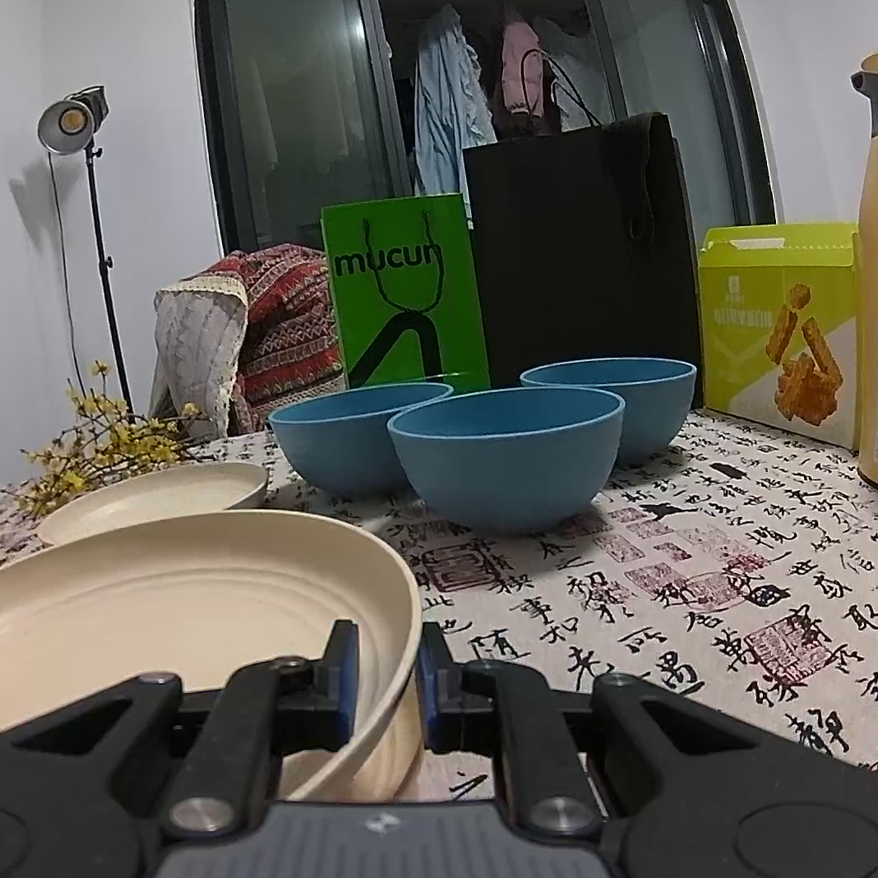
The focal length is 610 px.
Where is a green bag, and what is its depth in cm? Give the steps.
Pixel: (404, 288)
Edge pixels: (334, 307), (477, 288)
Size in the image = sqrt((477 - 334)^2 + (307 - 288)^2) = 144 px
Real size: about 17.5 cm
Depth = focal length * real size / size in the image = 610 * 17.5 / 144 = 74.1 cm
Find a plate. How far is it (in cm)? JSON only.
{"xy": [211, 485], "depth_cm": 55.8}
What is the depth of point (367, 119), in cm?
202.6
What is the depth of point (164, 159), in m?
1.837
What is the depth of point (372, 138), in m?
2.047
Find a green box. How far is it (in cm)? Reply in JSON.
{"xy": [778, 288], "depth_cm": 46.5}
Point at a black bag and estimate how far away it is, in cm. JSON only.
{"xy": [586, 262], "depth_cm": 63.9}
